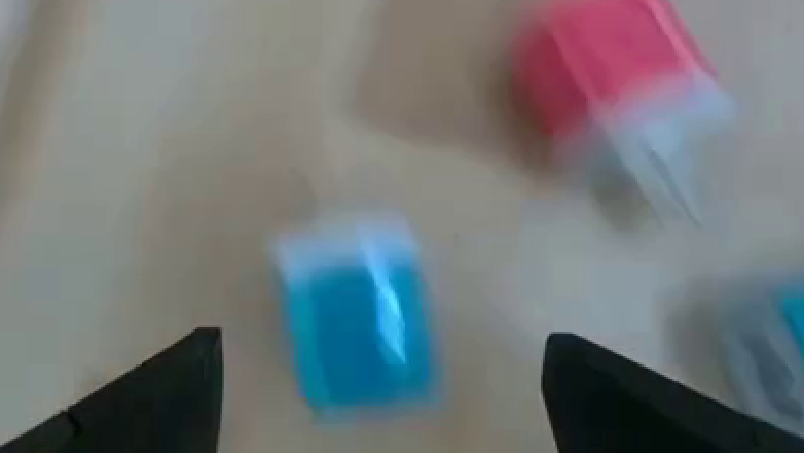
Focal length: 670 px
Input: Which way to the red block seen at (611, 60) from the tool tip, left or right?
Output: right
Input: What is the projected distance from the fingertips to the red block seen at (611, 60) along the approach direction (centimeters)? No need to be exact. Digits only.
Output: 4
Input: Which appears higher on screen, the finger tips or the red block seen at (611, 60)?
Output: The red block seen at (611, 60)
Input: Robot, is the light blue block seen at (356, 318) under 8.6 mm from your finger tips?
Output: No
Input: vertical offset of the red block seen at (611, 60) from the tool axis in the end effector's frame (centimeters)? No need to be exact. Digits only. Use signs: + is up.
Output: 4
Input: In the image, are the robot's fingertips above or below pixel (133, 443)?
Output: Above
